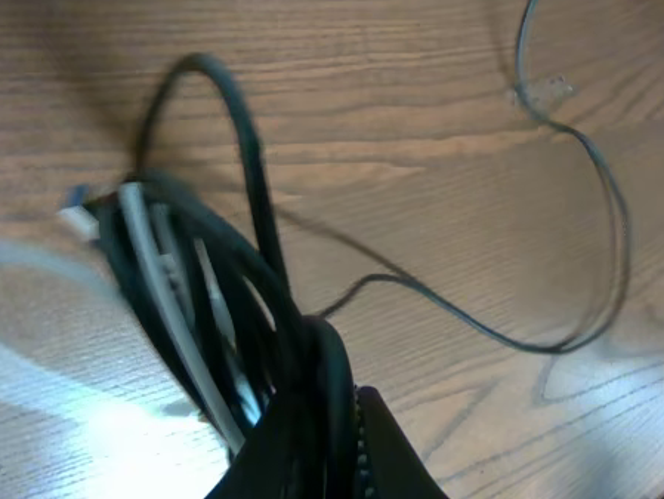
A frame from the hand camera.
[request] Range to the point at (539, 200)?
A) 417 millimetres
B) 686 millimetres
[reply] A) 417 millimetres
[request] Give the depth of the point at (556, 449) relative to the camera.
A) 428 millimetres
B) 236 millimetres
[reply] A) 428 millimetres
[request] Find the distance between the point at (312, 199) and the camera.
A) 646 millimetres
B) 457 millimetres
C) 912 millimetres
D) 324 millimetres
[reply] D) 324 millimetres
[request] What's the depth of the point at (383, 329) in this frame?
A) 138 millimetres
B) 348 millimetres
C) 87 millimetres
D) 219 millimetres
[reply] B) 348 millimetres
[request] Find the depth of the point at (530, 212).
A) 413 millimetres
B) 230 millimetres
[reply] A) 413 millimetres
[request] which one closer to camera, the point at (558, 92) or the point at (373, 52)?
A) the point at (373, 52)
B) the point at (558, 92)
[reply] A) the point at (373, 52)
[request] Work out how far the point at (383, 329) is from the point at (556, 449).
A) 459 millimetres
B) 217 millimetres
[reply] B) 217 millimetres
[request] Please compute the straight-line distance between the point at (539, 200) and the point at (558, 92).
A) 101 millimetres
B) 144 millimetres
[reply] A) 101 millimetres
